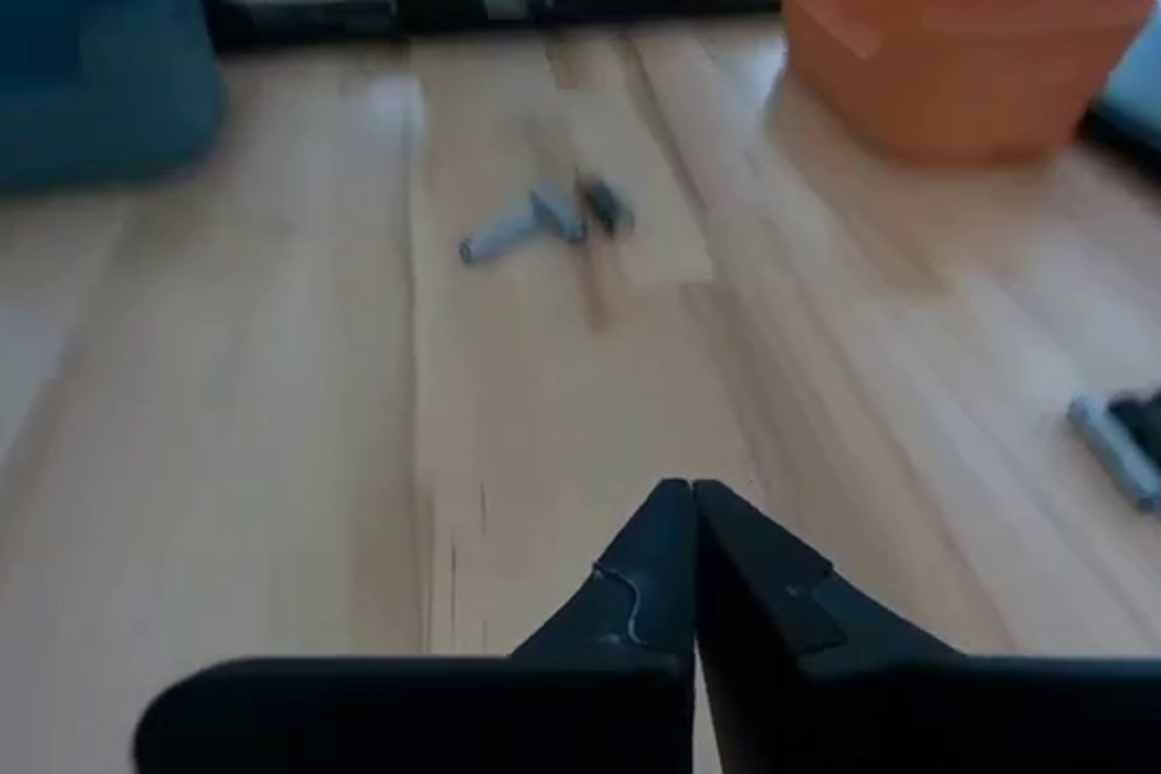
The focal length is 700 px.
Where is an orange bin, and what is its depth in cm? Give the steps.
Position in the image: (959, 78)
Endpoints: (807, 80), (1106, 80)
Size in the image = 1106 - 807 = 299 px
Actual size ≈ 15.7 cm
Distance = focal length · actual size / size in the image = 700 · 15.7 / 299 = 36.8 cm
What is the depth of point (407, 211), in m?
0.345
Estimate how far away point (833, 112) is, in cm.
42.3
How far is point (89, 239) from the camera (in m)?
0.329
